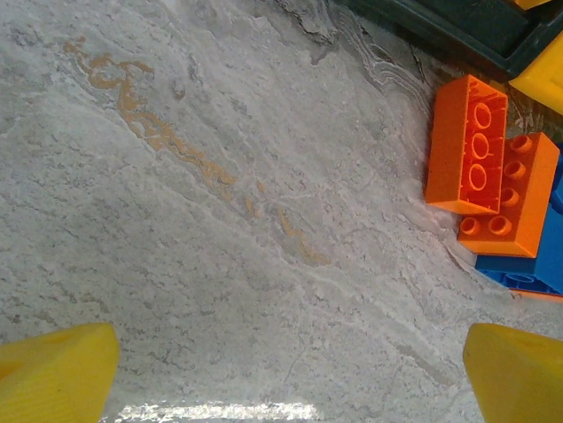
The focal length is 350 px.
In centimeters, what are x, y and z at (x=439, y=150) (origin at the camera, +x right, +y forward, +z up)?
(8.1, 17.6, 3.1)

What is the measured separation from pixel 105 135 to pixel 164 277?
0.052 m

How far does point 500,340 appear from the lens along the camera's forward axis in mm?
77

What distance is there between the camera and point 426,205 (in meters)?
0.181

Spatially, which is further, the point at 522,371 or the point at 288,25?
the point at 288,25

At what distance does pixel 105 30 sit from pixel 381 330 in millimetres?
166

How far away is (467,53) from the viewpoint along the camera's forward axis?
15.9 cm

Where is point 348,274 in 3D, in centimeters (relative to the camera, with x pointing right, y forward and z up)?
(3.1, 15.7, -2.9)

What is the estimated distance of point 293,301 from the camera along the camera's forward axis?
0.144 meters

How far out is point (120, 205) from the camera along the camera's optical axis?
11.8 centimetres

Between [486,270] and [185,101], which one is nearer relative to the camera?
[185,101]

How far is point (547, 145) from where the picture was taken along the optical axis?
7.07 inches

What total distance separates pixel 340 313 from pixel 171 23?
13.6 cm

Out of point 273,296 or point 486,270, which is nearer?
point 273,296

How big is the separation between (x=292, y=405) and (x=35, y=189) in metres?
0.123

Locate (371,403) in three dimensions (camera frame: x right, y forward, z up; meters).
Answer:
(0.042, 0.159, -0.089)

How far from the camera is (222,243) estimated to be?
0.435 ft

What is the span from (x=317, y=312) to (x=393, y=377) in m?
0.055

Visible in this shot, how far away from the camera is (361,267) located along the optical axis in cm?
16.1

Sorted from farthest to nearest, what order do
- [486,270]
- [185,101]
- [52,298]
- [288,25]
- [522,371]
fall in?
[486,270] > [288,25] > [185,101] > [52,298] > [522,371]

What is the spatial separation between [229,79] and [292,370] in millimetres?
120

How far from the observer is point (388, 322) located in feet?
0.544

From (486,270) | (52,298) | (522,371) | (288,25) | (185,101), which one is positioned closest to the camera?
(522,371)
